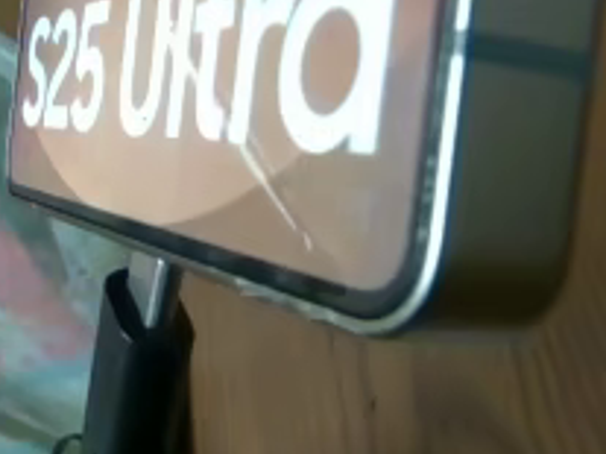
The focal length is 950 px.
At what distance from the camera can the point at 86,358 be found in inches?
45.62

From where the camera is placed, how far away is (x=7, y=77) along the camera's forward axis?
0.891 meters

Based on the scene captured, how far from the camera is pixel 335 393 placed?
51.9 cm

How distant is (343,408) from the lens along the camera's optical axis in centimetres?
50.7

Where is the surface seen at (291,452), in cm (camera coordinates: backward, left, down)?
(-51.8, 0.9, 11.9)

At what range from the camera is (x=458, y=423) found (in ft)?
1.482

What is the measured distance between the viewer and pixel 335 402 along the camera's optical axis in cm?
51.3

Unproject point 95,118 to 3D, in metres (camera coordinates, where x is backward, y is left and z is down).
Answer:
(-0.104, 0.023, -0.012)

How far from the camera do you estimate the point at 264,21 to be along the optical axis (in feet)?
0.254

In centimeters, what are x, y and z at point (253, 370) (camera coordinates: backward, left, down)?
(-57.9, 3.2, 8.6)

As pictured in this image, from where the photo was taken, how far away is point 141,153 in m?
0.093

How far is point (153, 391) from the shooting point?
8.7 centimetres
